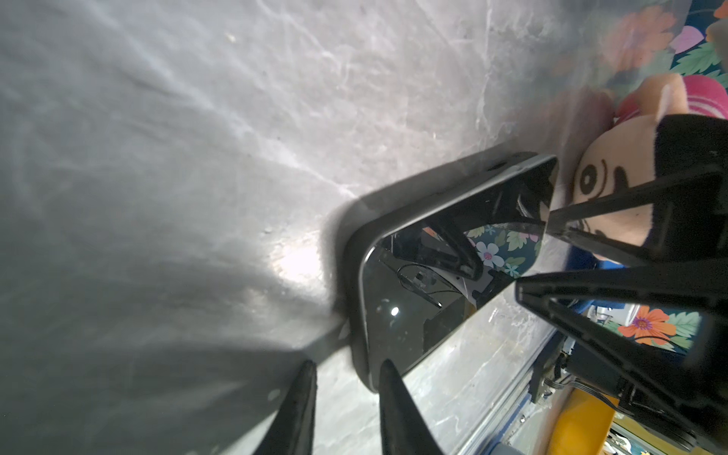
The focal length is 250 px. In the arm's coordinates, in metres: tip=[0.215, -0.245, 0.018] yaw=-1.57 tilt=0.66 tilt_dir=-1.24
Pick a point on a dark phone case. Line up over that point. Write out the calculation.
Dark phone case: at (355, 267)
Where the gripper would land: (347, 377)
Offset right in the image: about 0.004 m
Offset up in the image: about 0.039 m
Image right, in the arm's axes = (cos(yaw), sin(yaw)) = (cos(-1.57), sin(-1.57)) = (0.001, -1.000)
Image up, in the arm's axes = (-sin(yaw), cos(yaw)) = (1.000, 0.001)
Move = offset right * image right + offset up * image up = 0.004 * (0.001, -1.000) + 0.039 * (1.000, 0.001) = (0.039, -0.004) m
New position = tip + move = (0.215, -0.245) + (0.039, -0.004) = (0.254, -0.249) m
Distance to move = sqrt(0.039^2 + (-0.004)^2) = 0.039 m
Lined up before moving (within 0.02 m)? 0.039 >= 0.02, so no
